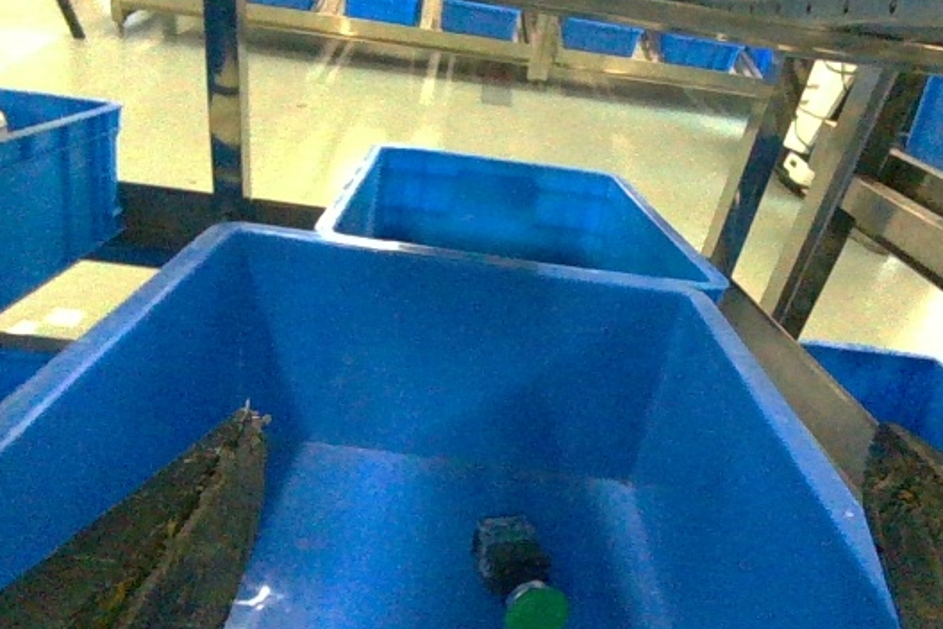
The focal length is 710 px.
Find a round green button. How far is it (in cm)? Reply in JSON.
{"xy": [538, 606], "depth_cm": 40.8}
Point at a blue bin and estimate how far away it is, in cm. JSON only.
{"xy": [422, 199], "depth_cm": 93.7}
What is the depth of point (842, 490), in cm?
31.8
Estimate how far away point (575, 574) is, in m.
0.48
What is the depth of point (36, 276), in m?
0.73
